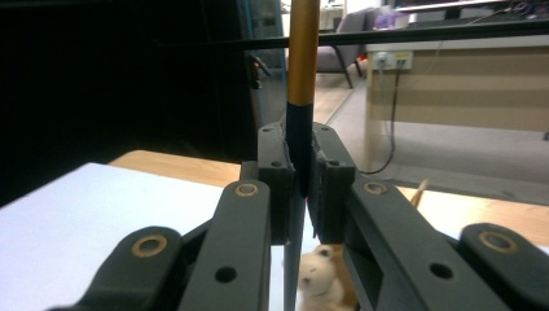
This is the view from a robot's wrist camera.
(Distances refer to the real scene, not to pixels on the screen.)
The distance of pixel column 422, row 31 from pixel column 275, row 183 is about 3 ft.
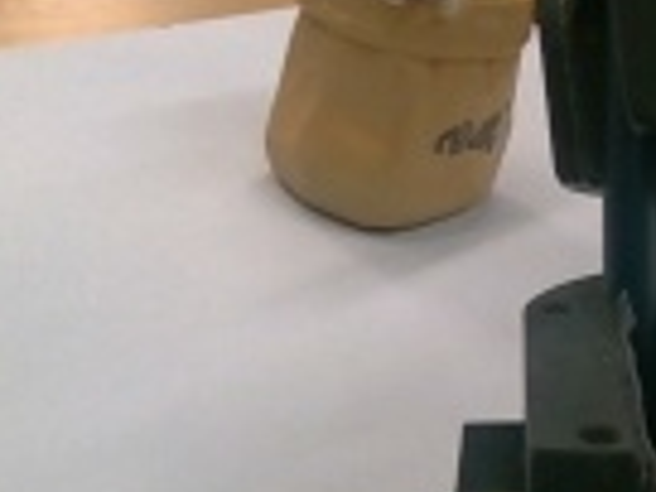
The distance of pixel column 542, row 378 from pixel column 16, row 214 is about 1 ft.
